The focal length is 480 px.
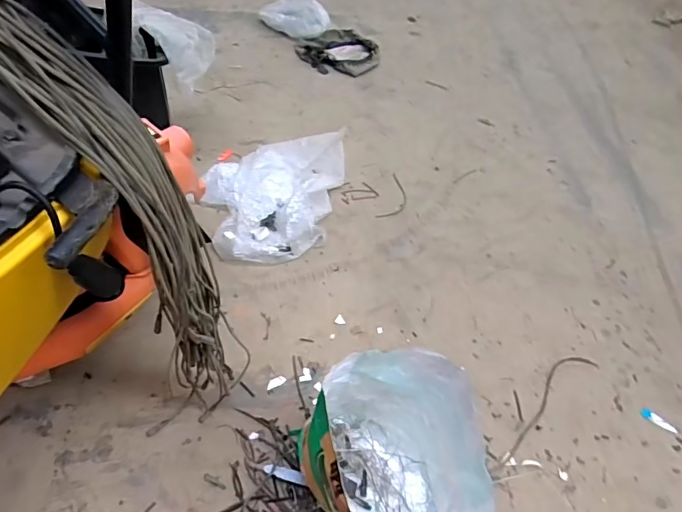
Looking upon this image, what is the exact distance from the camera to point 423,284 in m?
1.062

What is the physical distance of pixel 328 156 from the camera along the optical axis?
51.42 inches

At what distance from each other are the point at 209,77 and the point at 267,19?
458 millimetres

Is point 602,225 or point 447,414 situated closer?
point 447,414

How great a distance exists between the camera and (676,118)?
1562 millimetres

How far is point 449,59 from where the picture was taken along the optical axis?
1.761m

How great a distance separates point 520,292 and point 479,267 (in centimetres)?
9.6

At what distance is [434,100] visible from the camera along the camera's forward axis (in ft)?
4.939

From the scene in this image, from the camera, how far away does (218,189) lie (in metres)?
1.147

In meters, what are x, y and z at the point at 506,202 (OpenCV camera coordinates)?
(0.422, -0.136, 1.279)

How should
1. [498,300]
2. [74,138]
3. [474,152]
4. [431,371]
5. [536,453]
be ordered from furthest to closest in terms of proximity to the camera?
[474,152], [498,300], [536,453], [431,371], [74,138]

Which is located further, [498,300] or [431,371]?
[498,300]

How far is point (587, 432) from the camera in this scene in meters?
0.873

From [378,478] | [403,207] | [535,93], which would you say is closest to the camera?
[378,478]

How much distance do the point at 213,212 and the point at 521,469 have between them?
0.825m

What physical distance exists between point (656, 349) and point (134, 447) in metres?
0.998

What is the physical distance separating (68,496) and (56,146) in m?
0.586

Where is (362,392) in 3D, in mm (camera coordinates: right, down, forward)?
(32, 209, 748)

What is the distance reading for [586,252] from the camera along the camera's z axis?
1175 millimetres

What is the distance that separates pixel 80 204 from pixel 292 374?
22.47 inches

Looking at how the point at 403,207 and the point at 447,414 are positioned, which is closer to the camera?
the point at 447,414

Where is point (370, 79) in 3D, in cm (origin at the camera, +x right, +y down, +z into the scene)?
(9.7, -59.2, 163.3)

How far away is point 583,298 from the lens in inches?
42.73
